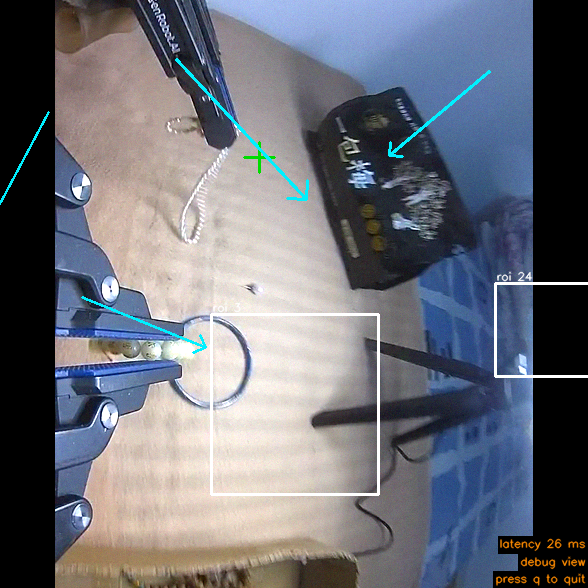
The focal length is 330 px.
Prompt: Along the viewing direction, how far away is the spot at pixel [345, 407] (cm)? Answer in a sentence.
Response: I'd estimate 31.8 centimetres.

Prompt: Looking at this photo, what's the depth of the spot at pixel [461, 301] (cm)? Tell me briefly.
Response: Estimated at 65.5 centimetres.

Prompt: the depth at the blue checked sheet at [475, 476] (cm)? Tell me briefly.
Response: Looks like 53.8 centimetres.

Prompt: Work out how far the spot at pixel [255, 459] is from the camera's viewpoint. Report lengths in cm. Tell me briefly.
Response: About 23.5 centimetres from the camera.

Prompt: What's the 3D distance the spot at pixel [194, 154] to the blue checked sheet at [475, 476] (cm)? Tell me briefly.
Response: Approximately 74.2 centimetres.

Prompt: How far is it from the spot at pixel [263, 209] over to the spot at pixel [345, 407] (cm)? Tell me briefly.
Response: Somewhere around 21.6 centimetres.

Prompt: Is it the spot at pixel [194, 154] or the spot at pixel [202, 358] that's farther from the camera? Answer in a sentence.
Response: It's the spot at pixel [194, 154].

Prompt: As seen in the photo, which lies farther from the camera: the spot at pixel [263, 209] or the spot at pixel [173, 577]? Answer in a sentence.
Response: It would be the spot at pixel [263, 209].

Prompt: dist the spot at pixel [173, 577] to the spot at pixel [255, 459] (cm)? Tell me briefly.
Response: Straight line: 11.5 centimetres.

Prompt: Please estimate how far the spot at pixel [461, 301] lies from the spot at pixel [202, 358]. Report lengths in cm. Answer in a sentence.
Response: That's roughly 60.6 centimetres.

